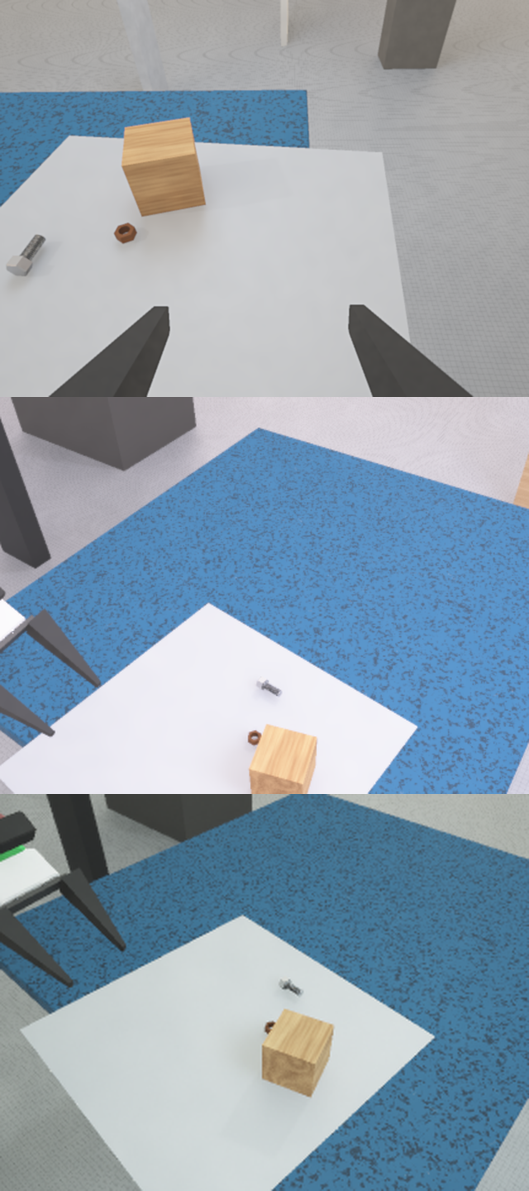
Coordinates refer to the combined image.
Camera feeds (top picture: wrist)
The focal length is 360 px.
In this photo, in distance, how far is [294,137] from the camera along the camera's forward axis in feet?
1.41

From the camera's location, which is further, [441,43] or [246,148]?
[441,43]

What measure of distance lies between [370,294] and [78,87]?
2.27 metres

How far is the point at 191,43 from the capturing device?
250.2cm

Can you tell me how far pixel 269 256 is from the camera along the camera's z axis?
0.987ft

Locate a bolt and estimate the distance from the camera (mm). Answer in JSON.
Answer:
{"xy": [24, 260], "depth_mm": 292}

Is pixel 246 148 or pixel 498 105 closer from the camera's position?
pixel 246 148

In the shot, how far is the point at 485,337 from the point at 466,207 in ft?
1.61

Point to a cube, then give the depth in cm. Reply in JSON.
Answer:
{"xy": [163, 166], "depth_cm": 30.9}

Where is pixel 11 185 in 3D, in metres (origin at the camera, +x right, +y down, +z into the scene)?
(-0.274, -0.014, 0.386)

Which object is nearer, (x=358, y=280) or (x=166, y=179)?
(x=358, y=280)

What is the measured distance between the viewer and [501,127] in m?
1.60

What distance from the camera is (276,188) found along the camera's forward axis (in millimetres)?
363

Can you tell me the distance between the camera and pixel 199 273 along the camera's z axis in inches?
11.48

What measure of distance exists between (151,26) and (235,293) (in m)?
1.81

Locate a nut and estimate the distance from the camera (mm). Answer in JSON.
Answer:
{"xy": [124, 230], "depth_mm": 325}

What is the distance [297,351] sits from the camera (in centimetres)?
24.2

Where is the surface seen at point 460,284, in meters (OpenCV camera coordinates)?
(0.565, 0.250, 1.032)

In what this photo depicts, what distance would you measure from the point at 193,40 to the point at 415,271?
7.274 feet

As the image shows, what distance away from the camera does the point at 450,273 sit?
1.06 meters
